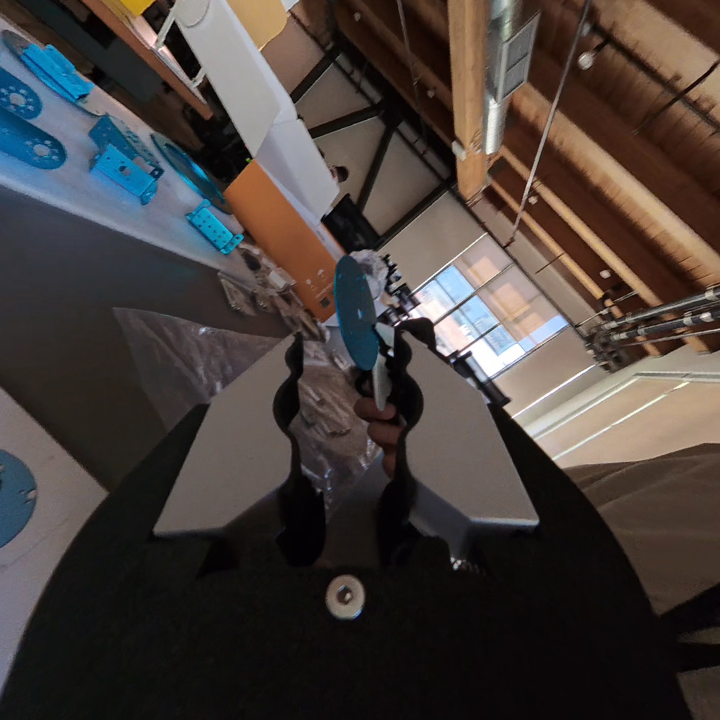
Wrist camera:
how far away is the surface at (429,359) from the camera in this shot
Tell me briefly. Looks like 4.5 inches.
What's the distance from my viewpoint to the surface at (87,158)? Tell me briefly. It's about 11.0 inches away.
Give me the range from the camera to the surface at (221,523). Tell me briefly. Its depth is about 2.4 inches.
